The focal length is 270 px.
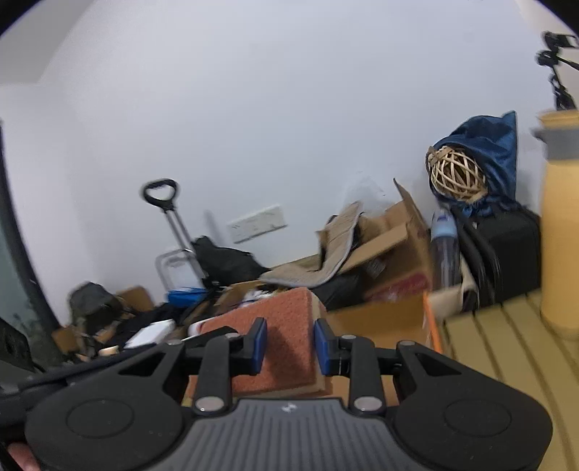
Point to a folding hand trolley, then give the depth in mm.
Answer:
(161, 202), 857 mm

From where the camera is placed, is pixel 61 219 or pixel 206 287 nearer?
pixel 206 287

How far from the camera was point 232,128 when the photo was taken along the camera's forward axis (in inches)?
37.19

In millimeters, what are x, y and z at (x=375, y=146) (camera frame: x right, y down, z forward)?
(293, -398, 837)

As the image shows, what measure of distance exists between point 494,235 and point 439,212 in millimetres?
157

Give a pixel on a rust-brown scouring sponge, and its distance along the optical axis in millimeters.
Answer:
[286,326], 148 millimeters

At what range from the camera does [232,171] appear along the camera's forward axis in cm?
101.8

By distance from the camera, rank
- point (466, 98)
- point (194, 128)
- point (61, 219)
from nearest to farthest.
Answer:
point (466, 98) < point (194, 128) < point (61, 219)

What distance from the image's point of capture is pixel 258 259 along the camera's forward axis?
3.756ft

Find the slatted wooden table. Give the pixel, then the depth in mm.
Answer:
(507, 348), 290 mm

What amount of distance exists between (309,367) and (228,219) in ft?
3.427

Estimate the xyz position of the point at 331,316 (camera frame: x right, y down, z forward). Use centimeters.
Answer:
(7.5, 10.1, 48.5)

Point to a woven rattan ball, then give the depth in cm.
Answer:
(456, 173), 67.1 cm

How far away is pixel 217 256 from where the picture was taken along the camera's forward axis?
93.4cm

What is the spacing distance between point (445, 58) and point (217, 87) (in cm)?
87.8

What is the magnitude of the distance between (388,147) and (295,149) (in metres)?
0.333

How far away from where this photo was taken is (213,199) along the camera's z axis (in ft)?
3.580

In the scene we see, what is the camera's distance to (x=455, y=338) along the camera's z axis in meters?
0.370

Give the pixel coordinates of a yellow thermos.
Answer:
(559, 231)

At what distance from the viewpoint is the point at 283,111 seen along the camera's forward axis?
873 mm

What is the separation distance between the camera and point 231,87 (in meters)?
0.876

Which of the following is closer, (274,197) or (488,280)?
(488,280)
